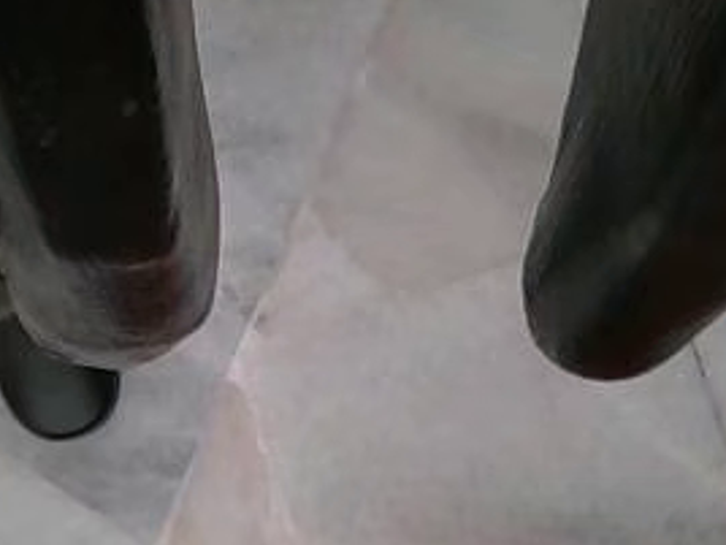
Q1. What's the depth of pixel [342, 272] in this frame in cm? Number only.
A1. 62.0

Q2. I'd like the distance from the camera to pixel [478, 402]. (in cm) Number only.
A2. 61.9

Q3. 81 cm: is pixel [410, 332] farther than that from the camera? (yes/no)
A3. No

